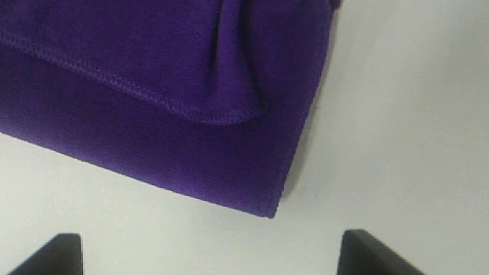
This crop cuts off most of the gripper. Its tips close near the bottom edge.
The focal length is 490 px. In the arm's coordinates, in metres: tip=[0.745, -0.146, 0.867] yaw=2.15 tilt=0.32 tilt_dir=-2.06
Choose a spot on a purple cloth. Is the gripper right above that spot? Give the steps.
Purple cloth: pixel (152, 53)
Going straight down, the gripper lands at: (239, 188)
Gap right in the picture: about -0.040 m
Gap up in the picture: about 0.062 m
Picture right, in the arm's axes = (cos(yaw), sin(yaw)) = (cos(2.15), sin(2.15)) = (-0.547, 0.837)
Picture up, in the arm's axes = (-sin(yaw), cos(yaw)) = (-0.837, -0.547)
Move = gap right * picture right + gap up * picture up = -0.040 * (-0.547, 0.837) + 0.062 * (-0.837, -0.547) = (-0.030, -0.067) m
Target = tip + move = (0.745, -0.146) + (-0.030, -0.067) = (0.715, -0.213) m
Distance to move = sqrt((-0.030)^2 + (-0.067)^2) = 0.073 m
Lined up (within 0.02 m)? 0.073 >= 0.02, so no
